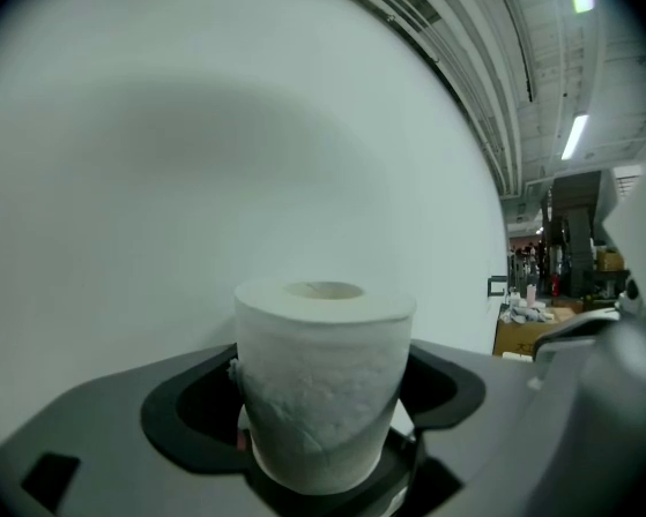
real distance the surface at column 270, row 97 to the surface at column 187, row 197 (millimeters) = 135
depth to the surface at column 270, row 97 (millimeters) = 136
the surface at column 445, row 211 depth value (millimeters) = 317
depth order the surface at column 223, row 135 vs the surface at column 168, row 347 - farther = surface at column 223, row 135
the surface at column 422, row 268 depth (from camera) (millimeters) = 248
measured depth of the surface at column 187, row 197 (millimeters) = 102
